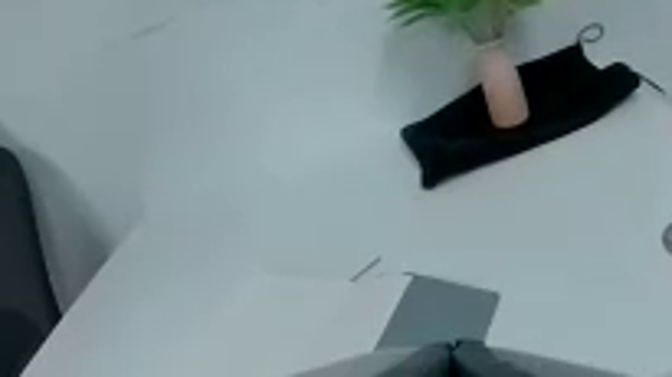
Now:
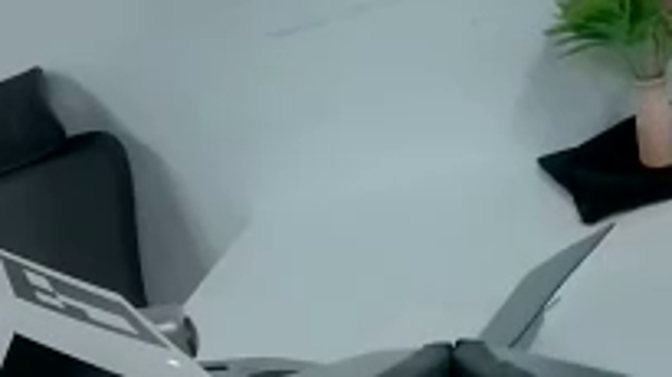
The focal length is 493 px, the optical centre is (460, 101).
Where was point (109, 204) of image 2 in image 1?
[15, 217]
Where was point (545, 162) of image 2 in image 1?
[405, 133]
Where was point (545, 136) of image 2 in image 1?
[406, 107]
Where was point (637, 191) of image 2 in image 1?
[475, 154]
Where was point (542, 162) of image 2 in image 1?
[403, 133]
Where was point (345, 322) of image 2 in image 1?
[202, 301]
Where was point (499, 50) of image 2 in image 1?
[350, 29]
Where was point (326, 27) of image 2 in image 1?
[184, 24]
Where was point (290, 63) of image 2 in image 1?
[156, 62]
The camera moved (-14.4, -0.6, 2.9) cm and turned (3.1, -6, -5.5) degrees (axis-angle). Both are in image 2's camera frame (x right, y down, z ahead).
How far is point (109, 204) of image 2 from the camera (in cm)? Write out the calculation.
Same point in image 1: (15, 217)
Lens distortion: too large to triangulate
Estimated depth ~ 74.6 cm
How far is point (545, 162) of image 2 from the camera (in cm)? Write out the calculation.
Same point in image 1: (405, 133)
Lens distortion: small
Without the rotation = (405, 133) rotated by (-3.1, 6, 5.5) degrees = (453, 157)
Parallax in x = 453 - 545 = -92 px
Pixels from centre = 453 - 460 = -7 px
Depth = (focal length * move right - pixels from centre * move ahead) / parallax = (493 * (-14.4) - (-7) * 2.9) / (-92) = (-7099.2 - (-20.3)) / (-92) = -7078.9 / (-92) = 76.9 cm
